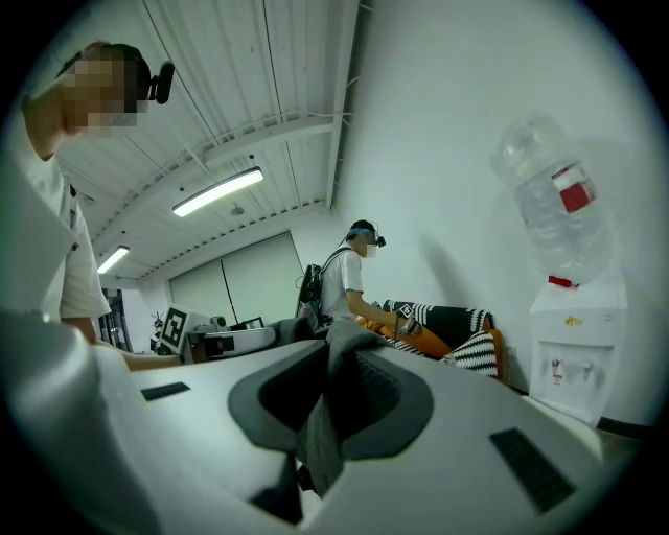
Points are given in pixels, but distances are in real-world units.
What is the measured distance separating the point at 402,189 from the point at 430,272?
0.722 metres

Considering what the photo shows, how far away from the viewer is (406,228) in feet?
4.342

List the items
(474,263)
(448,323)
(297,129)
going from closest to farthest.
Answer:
(474,263)
(448,323)
(297,129)

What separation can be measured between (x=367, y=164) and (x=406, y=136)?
681 mm

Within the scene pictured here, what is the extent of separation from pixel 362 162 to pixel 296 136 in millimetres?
786

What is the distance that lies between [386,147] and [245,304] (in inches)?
141.27

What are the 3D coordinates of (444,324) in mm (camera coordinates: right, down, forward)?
(850, 501, 1022)

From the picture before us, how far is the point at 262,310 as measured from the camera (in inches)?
120.03

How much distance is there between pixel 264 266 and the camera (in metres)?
3.214

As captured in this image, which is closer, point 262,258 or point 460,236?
point 460,236

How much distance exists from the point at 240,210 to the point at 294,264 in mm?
1597

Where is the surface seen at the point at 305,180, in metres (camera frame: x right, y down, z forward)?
(-0.511, -1.380, 2.500)

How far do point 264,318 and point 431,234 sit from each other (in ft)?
10.755

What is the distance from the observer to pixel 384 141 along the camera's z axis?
43.92 inches

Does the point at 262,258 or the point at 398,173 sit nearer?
the point at 398,173

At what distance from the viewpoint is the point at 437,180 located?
81.5 cm

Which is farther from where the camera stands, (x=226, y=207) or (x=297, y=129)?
(x=226, y=207)

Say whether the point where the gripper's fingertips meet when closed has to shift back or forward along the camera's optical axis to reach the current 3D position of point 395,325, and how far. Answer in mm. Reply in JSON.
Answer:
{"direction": "forward", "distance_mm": 711}

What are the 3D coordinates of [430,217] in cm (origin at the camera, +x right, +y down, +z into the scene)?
(67.9, -30.4, 100.2)

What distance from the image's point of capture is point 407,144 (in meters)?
0.907

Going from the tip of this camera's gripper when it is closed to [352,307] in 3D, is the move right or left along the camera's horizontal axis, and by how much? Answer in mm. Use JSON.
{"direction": "right", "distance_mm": 103}

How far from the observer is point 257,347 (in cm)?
17.0

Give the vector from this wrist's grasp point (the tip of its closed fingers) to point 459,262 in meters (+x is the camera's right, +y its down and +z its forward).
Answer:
(0.818, -0.036, 0.761)

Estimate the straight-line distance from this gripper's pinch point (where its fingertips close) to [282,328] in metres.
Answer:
0.107

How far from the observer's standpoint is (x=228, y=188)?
1483mm

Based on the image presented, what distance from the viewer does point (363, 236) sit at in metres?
1.067

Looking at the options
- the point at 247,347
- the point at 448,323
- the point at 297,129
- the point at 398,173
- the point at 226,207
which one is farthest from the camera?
the point at 226,207
